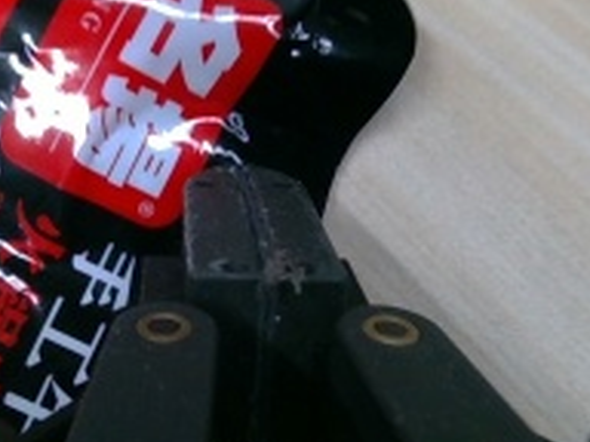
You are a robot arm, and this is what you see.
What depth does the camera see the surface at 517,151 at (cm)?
12.4 cm
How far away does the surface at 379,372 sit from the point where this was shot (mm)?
67 mm
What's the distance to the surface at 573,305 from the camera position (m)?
0.120 m
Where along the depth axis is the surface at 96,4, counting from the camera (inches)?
3.8 in
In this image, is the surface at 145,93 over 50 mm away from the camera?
yes
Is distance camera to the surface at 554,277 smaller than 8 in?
yes
